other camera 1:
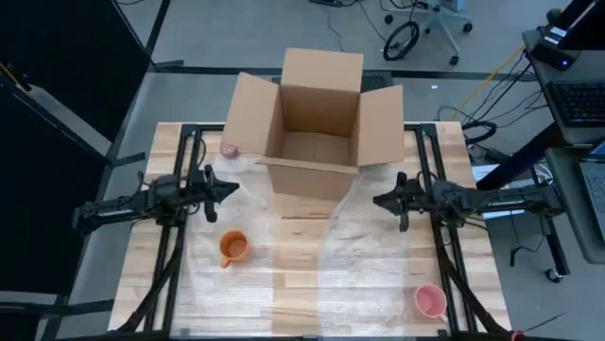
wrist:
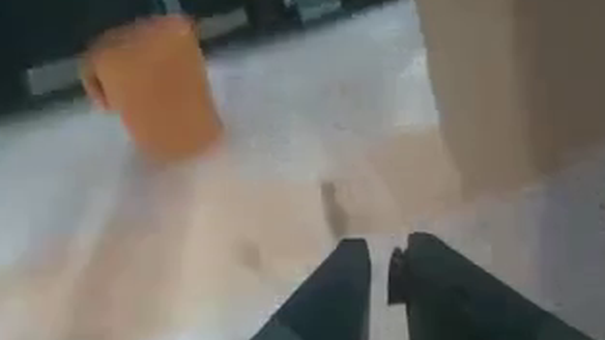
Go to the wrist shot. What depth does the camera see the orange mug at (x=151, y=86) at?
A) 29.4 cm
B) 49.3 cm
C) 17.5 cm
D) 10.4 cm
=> B)
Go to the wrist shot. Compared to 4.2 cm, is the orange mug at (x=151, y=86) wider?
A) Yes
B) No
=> A)
